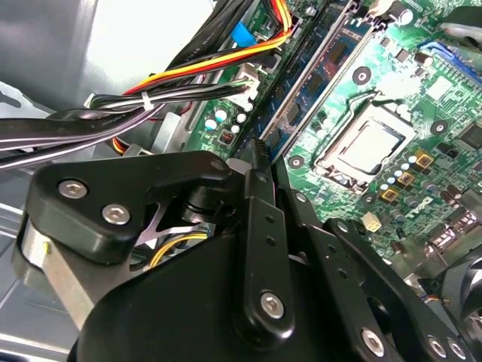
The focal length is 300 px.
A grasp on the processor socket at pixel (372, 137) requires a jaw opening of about 2.5in.
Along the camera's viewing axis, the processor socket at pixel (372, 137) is 8.4in out.
